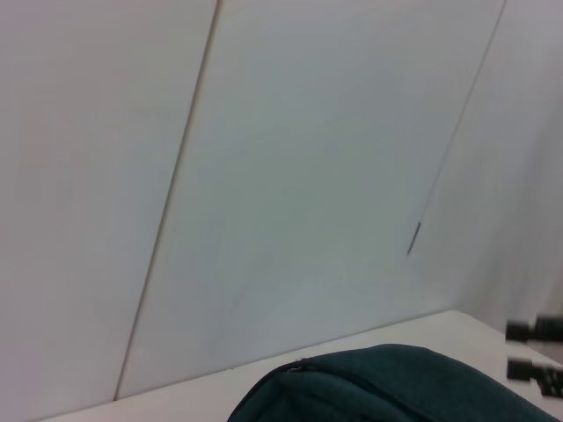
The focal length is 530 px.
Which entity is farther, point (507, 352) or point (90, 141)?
point (507, 352)

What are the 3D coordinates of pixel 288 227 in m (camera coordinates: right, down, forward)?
(0.012, 0.012, 0.466)

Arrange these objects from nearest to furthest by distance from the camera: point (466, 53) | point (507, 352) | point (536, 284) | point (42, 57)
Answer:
1. point (42, 57)
2. point (466, 53)
3. point (507, 352)
4. point (536, 284)

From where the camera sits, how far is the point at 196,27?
1.051 feet

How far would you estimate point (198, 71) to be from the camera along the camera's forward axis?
0.333 m

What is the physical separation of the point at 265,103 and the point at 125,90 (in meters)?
0.113

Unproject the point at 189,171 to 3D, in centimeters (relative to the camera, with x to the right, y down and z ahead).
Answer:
(-5.8, -2.8, 36.0)

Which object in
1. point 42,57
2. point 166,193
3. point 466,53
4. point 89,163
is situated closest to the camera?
point 42,57

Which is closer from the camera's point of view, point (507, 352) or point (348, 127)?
point (348, 127)

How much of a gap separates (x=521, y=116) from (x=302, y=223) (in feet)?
1.444

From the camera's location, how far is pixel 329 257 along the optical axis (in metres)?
0.535

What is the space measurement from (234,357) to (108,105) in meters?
0.275

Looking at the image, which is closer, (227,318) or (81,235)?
(81,235)

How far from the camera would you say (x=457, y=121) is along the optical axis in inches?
24.33

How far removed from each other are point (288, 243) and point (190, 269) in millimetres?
109

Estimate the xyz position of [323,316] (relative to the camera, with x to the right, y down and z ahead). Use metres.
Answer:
(0.051, 0.110, 0.577)

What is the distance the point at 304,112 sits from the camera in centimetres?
41.9

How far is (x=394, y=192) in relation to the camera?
577 millimetres

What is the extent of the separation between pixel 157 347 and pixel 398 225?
0.322m

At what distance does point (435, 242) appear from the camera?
713 millimetres

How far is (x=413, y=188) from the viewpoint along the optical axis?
0.606 meters

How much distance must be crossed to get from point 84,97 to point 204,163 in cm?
9.9

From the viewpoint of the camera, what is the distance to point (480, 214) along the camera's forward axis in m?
0.792
